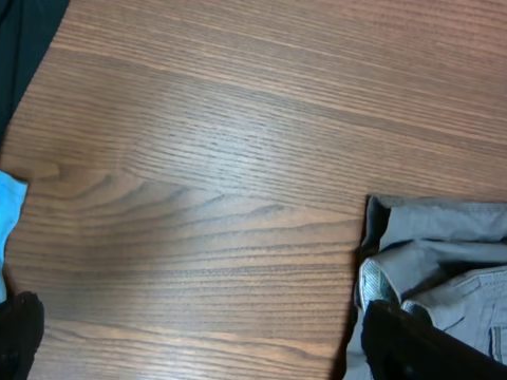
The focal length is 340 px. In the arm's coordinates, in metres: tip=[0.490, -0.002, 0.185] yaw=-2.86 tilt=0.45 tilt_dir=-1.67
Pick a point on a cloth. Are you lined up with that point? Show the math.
Cloth: pixel (451, 265)
Going straight down, the gripper lands at: (162, 222)
Gap right in the picture ≈ 0.258 m
Gap up in the picture ≈ -0.040 m
Picture right, in the arm's axes = (cos(yaw), sin(yaw)) = (cos(-2.86), sin(-2.86)) = (-0.961, -0.278)
Picture up, in the arm's axes = (-sin(yaw), cos(yaw)) = (0.278, -0.961)
Move = gap right × picture right + gap up × picture up = 0.258 × (-0.961, -0.278) + (-0.040) × (0.278, -0.961) = (-0.259, -0.033) m
New position = tip + move = (0.490, -0.002) + (-0.259, -0.033) = (0.231, -0.035) m
Length of the move = √((-0.259)² + (-0.033)²) = 0.261 m
Lined up (within 0.02 m)? 0.261 ≥ 0.02, so no
